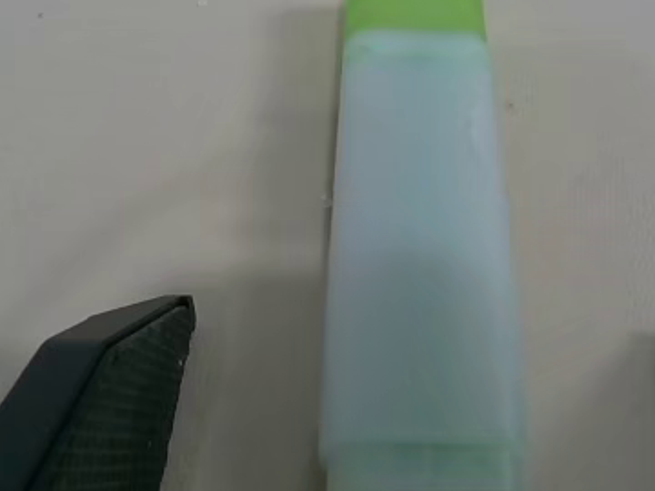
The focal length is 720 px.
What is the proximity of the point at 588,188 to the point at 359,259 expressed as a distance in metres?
0.048

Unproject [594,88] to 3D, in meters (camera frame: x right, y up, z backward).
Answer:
(0.047, 0.028, -0.125)

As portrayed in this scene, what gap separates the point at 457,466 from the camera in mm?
74

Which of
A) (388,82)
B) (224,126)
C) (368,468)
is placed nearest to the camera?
(368,468)

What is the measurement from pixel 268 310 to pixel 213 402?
16 millimetres

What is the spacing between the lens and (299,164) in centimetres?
12.1

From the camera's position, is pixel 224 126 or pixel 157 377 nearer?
pixel 157 377

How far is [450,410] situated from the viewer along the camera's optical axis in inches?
3.01

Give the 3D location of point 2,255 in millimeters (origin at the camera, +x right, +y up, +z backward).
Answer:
(-50, -2, -114)

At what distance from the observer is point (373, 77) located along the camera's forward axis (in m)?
0.104

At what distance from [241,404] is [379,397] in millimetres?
28

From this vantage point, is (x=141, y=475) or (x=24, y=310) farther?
(x=24, y=310)

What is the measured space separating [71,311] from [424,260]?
5.5cm

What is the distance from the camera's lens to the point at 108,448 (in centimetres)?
7.3

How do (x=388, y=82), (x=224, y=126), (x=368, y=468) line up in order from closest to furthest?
(x=368, y=468), (x=388, y=82), (x=224, y=126)

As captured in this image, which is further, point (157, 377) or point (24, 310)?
point (24, 310)

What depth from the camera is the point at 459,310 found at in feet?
0.272

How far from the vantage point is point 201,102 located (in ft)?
0.417

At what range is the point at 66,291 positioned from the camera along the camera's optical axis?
11.1cm

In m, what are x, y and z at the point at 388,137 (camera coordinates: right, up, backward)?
(0.008, 0.015, -0.098)

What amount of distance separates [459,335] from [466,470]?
0.015 m

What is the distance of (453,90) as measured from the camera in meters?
0.101
